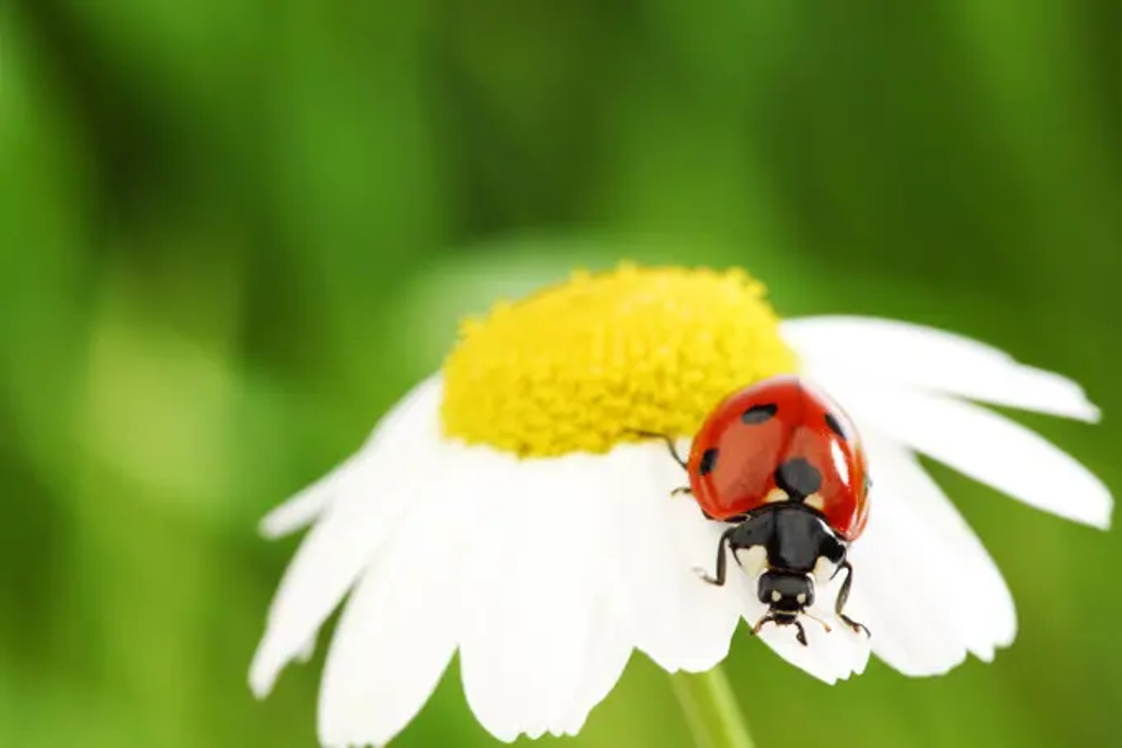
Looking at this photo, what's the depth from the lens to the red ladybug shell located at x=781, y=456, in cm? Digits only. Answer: 6.8
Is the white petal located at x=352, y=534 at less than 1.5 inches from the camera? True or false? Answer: false
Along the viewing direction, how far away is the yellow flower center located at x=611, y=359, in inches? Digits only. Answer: 2.9
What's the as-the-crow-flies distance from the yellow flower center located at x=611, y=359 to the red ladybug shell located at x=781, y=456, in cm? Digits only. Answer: 0.8
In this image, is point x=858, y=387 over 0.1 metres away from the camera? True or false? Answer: false
